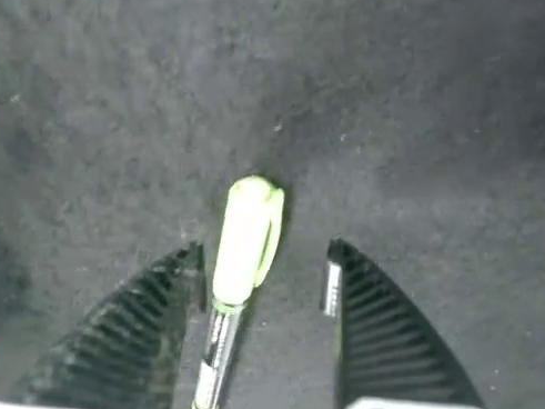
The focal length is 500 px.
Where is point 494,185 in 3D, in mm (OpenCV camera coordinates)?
(58, -5, 135)

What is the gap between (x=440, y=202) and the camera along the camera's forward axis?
13.9 centimetres

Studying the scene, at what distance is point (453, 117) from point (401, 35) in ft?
0.083

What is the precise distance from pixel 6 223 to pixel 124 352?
80 millimetres

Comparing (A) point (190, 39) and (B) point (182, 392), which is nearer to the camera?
(A) point (190, 39)

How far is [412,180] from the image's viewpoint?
135 mm

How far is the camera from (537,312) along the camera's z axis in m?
0.167

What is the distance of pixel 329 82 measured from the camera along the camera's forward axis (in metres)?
0.117

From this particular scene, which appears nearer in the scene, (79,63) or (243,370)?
(79,63)

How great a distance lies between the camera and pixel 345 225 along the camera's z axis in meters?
0.145

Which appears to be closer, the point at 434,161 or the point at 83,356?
the point at 83,356

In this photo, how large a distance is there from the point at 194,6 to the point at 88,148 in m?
0.049

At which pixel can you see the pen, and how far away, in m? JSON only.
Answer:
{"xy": [243, 238], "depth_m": 0.137}

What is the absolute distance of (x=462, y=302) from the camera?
165 millimetres

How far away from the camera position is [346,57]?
11.3 cm

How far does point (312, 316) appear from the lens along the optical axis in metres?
0.172

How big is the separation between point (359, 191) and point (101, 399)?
8.3 cm

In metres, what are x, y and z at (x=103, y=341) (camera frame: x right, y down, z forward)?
(-0.032, 0.026, 0.095)
